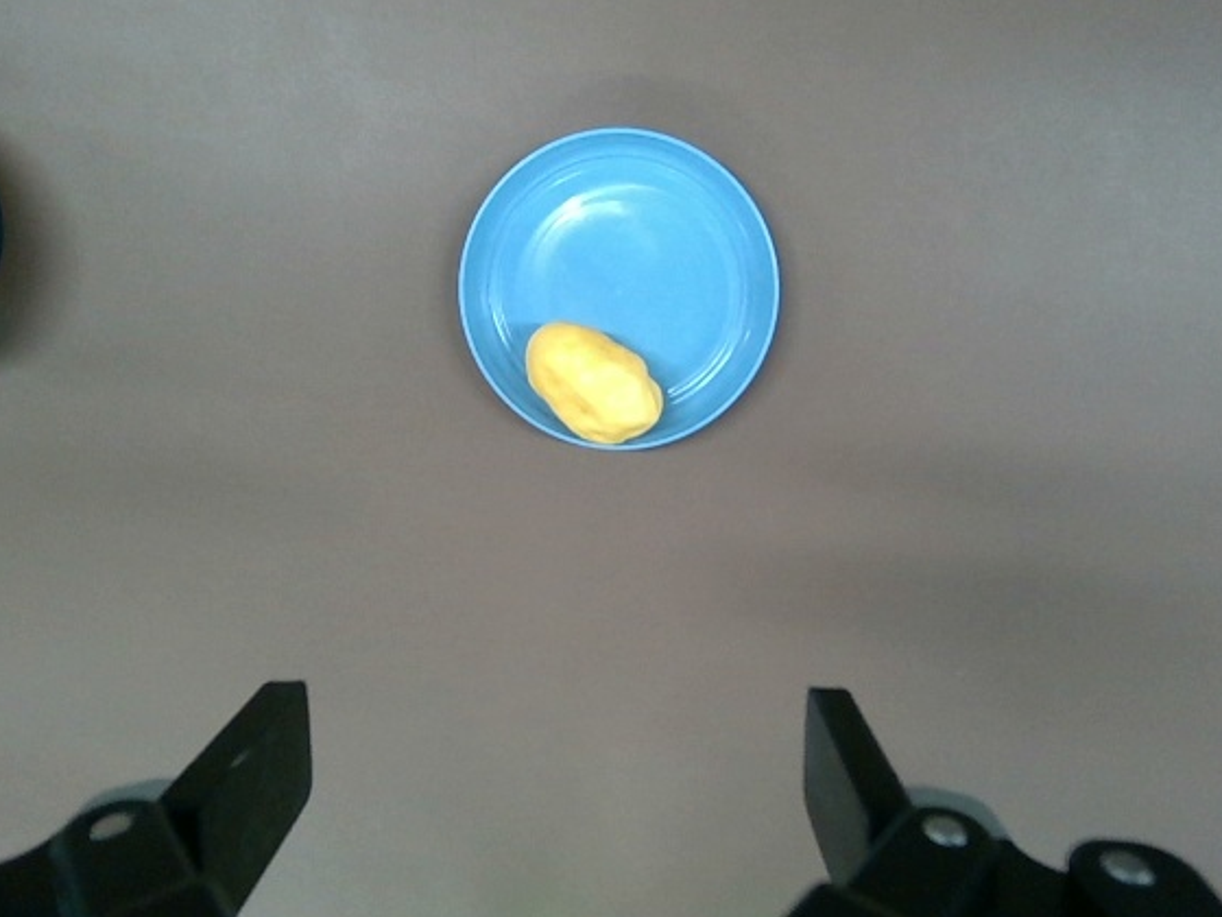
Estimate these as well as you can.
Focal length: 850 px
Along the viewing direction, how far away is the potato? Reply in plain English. Close to 50.5cm.
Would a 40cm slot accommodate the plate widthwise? yes
